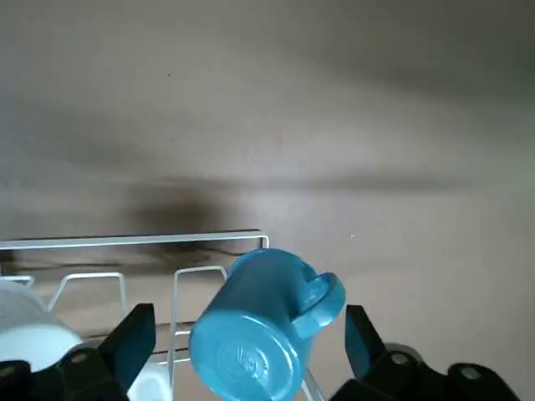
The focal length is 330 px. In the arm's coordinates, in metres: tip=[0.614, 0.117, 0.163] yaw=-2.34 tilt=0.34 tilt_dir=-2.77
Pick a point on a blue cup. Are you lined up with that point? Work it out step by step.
Blue cup: at (260, 335)
Going straight down, the gripper lands at: (245, 296)
Error right in the picture: about 0.003 m
Error up in the picture: about -0.015 m
Picture right, in the arm's axes = (cos(yaw), sin(yaw)) = (cos(-2.34), sin(-2.34)) = (-0.696, -0.718)
Picture up, in the arm's axes = (-sin(yaw), cos(yaw)) = (0.718, -0.696)
Move = error right * picture right + error up * picture up = 0.003 * (-0.696, -0.718) + (-0.015) * (0.718, -0.696) = (-0.013, 0.008) m
Target = tip + move = (0.614, 0.117) + (-0.013, 0.008) = (0.601, 0.125) m
Length of the move = sqrt((-0.013)^2 + 0.008^2) = 0.015 m
Lined up (within 0.02 m)? 0.015 < 0.02, so yes
